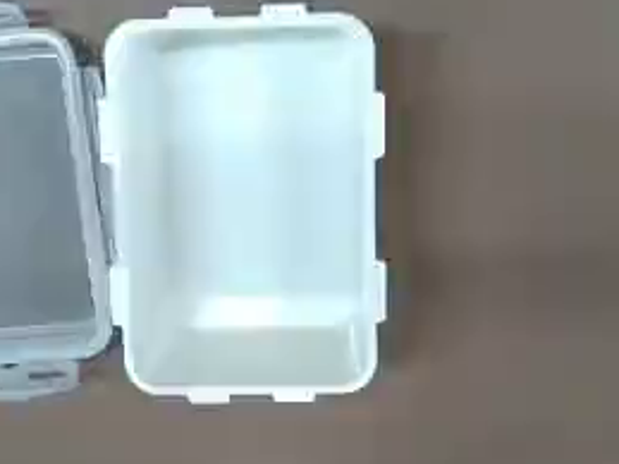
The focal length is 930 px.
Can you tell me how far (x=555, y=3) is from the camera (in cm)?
60.0

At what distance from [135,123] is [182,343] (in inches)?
5.98

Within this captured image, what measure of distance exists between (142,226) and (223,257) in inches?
3.32

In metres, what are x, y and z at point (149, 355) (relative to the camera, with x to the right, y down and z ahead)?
(-0.099, 0.076, 0.572)

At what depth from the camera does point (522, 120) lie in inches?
24.22

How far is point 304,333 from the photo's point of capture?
0.63 m

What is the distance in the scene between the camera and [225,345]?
2.015 ft

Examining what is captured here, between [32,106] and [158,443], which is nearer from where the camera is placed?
[32,106]

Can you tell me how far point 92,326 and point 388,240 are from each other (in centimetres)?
21.5

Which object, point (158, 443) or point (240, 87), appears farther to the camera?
point (158, 443)

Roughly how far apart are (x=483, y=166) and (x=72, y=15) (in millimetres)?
290

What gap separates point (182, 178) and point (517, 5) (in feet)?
0.81

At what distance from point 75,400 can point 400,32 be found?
343 mm

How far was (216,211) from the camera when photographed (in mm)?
632

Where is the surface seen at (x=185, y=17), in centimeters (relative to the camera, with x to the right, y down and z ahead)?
(-6.9, -11.8, 51.2)

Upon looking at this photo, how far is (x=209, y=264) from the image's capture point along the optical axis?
64.0cm

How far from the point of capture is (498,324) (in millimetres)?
643

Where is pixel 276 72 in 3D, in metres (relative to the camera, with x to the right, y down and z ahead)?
(-0.022, -0.104, 0.612)

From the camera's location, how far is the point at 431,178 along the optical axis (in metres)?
0.62

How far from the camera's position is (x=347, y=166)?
24.52 inches
